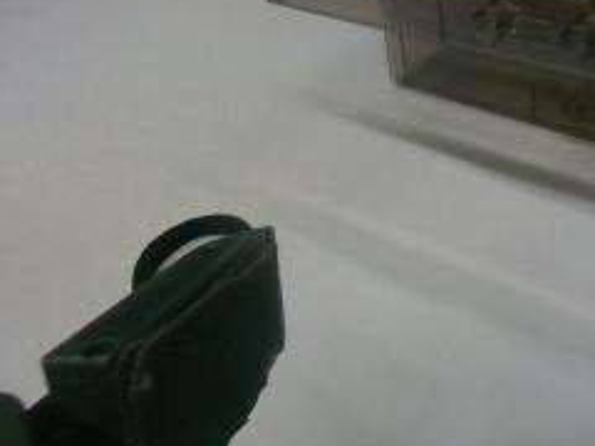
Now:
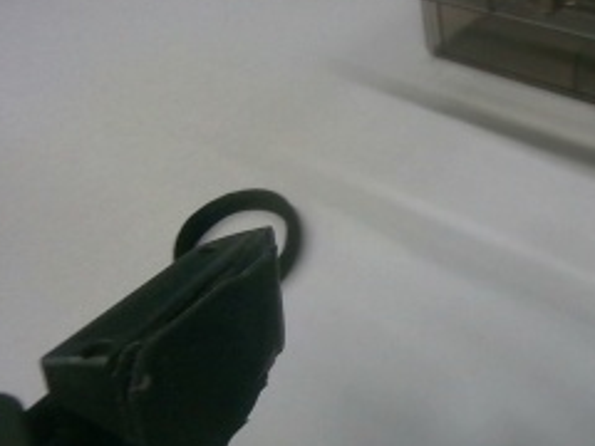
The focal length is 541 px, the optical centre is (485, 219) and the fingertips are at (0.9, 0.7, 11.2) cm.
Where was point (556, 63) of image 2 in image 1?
[514, 91]
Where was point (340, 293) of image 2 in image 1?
[303, 314]
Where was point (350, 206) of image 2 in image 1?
[314, 230]
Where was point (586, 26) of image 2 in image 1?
[532, 53]
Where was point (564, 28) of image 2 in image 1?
[512, 56]
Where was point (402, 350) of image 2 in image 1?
[367, 368]
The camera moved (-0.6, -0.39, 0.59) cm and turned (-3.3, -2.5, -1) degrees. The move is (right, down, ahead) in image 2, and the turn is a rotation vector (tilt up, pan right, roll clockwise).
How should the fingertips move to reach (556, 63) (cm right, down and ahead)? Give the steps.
In image 1: (514, 91)
Lens distortion: small
Without the rotation = (514, 91) rotated by (3.3, 2.5, 1) degrees = (541, 58)
Shift in x = 541 - 556 = -15 px
Pixels from centre = 541 - 485 = 56 px
Depth = (focal length × move right - pixels from centre × move ahead) / shift = (541 × (-0.6) - 56 × 0.59) / (-15) = (-324.6 - 33.04) / (-15) = -357.64 / (-15) = 23.8 cm
Right of the camera = (x - centre x) × depth / focal length = (556 - 485) × 23.8 / 541 = 3.1 cm
Down from the camera = (y - centre y) × depth / focal length = (63 - 219) × 23.8 / 541 = -6.9 cm
From the fingertips = (right, down, depth) - fingertips = (3.1, -6.9, 23.8) - (0.9, 0.7, 11.2) = (2.2, -7.6, 12.6) cm
Is that point where the fingertips would close? no
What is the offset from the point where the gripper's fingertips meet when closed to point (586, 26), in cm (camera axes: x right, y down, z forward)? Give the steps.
In image 1: (532, 53)
Lens distortion: small
Without the rotation = (532, 53) rotated by (3.3, 2.5, 1) degrees = (560, 18)
Shift in x = 560 - 586 = -26 px
Pixels from centre = 560 - 485 = 75 px
Depth = (focal length × move right - pixels from centre × move ahead) / shift = (541 × (-0.6) - 75 × 0.59) / (-26) = (-324.6 - 44.25) / (-26) = -368.85 / (-26) = 14.2 cm
Right of the camera = (x - centre x) × depth / focal length = (586 - 485) × 14.2 / 541 = 2.7 cm
Down from the camera = (y - centre y) × depth / focal length = (26 - 219) × 14.2 / 541 = -5.1 cm
From the fingertips = (right, down, depth) - fingertips = (2.7, -5.1, 14.2) - (0.9, 0.7, 11.2) = (1.8, -5.8, 3.0) cm
Is that point where the fingertips would close? no
